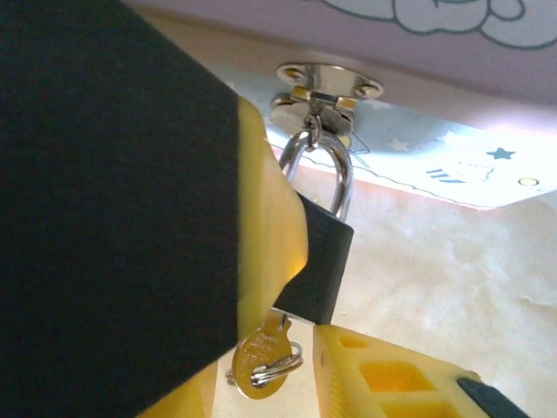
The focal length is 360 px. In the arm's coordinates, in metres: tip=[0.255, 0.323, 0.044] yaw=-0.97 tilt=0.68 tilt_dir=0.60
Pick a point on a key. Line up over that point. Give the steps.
Key: pixel (257, 357)
Where the gripper would land: (269, 337)
Offset right in the image ≈ -0.003 m
Offset up in the image ≈ -0.004 m
Image right, in the arm's axes = (cos(yaw), sin(yaw)) = (cos(-0.97), sin(-0.97)) = (0.565, -0.825)
Image up, in the arm's axes = (-sin(yaw), cos(yaw)) = (0.825, 0.565)
Move = offset right × image right + offset up × image up = -0.003 × (0.565, -0.825) + (-0.004) × (0.825, 0.565) = (-0.005, 0.000) m
Goal = tip + move = (0.255, 0.323) + (-0.005, 0.000) = (0.250, 0.323) m
Distance to move = √((-0.005)² + 0.000²) = 0.005 m
Lined up to begin with (within 0.02 m)? 0.005 < 0.02, so yes
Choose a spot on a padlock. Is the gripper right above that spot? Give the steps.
Padlock: pixel (318, 266)
Where the gripper would land: (269, 337)
Offset right in the image ≈ 0.012 m
Offset up in the image ≈ 0.018 m
Image right, in the arm's axes = (cos(yaw), sin(yaw)) = (cos(-0.97), sin(-0.97)) = (0.565, -0.825)
Image up, in the arm's axes = (-sin(yaw), cos(yaw)) = (0.825, 0.565)
Move = offset right × image right + offset up × image up = 0.012 × (0.565, -0.825) + 0.018 × (0.825, 0.565) = (0.022, 0.000) m
Goal = tip + move = (0.255, 0.323) + (0.022, 0.000) = (0.277, 0.323) m
Distance to move = √(0.022² + 0.000²) = 0.022 m
Lined up (within 0.02 m)? 0.022 ≥ 0.02, so no
